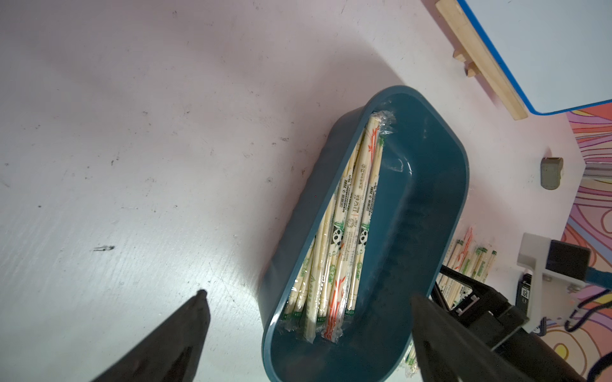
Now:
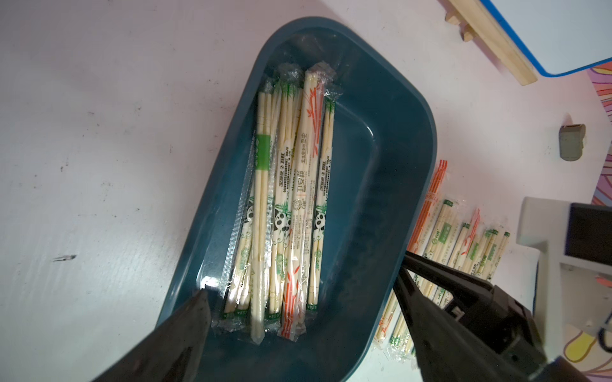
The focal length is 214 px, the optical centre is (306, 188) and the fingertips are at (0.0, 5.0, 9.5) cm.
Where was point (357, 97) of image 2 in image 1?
[403, 136]
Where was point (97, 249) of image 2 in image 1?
[134, 241]
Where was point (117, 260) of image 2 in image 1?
[152, 254]
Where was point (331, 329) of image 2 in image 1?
[367, 336]
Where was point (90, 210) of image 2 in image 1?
[133, 204]
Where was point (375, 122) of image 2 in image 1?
[413, 156]
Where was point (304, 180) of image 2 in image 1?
[358, 203]
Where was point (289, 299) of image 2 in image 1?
[334, 305]
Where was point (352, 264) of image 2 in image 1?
[385, 276]
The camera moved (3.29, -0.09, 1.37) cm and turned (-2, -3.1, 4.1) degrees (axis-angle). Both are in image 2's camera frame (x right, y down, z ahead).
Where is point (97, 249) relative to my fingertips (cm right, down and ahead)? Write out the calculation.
Same point in image 1: (134, 241)
Lens distortion: small
With the camera's turn undone = (134, 241) rotated by (2, 3.1, -4.1) degrees = (157, 242)
Parallax in x = 157 - 97 = 60 px
Pixels from centre = 157 - 306 = -149 px
Depth = (focal length * move right - pixels from centre * move ahead) / parallax = (214 * 3.29 - (-149) * 1.37) / 60 = (704.06 - (-204.13)) / 60 = 908.19 / 60 = 15.1 cm
Right of the camera ≈ -14.8 cm
Down from the camera ≈ 4.0 cm
Offset = (right, down, depth) - fingertips = (-14.8, 4.0, 15.1) - (0.0, 5.0, 9.5) = (-14.8, -1.0, 5.6) cm
If I closed now, would that point be between the fingertips? no
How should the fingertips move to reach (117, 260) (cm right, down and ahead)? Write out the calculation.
Same point in image 1: (152, 254)
Lens distortion: small
With the camera's turn undone = (152, 254) rotated by (2, 3.1, -4.1) degrees = (175, 254)
Parallax in x = 175 - 117 = 58 px
Pixels from centre = 175 - 306 = -131 px
Depth = (focal length * move right - pixels from centre * move ahead) / parallax = (214 * 3.29 - (-131) * 1.37) / 58 = (704.06 - (-179.47)) / 58 = 883.53 / 58 = 15.2 cm
Right of the camera ≈ -13.4 cm
Down from the camera ≈ 4.9 cm
Offset = (right, down, depth) - fingertips = (-13.4, 4.9, 15.2) - (0.0, 5.0, 9.5) = (-13.4, -0.1, 5.7) cm
If I closed now, would that point be between the fingertips? no
